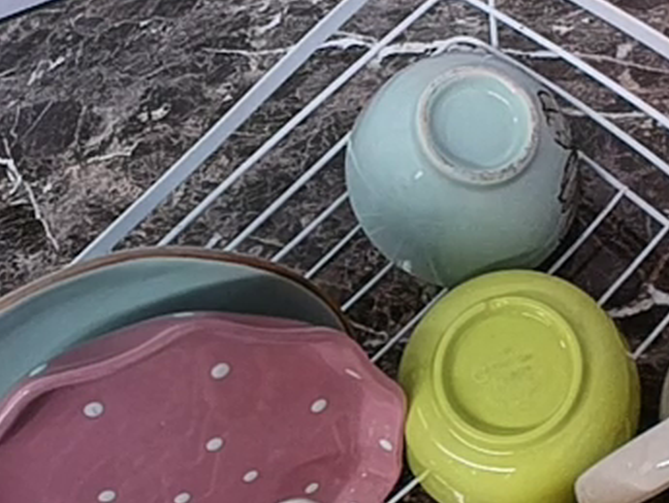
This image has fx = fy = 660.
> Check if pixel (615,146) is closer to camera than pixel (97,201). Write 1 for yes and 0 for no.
1
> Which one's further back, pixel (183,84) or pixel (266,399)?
Pixel (183,84)
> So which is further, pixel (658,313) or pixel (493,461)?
Pixel (658,313)
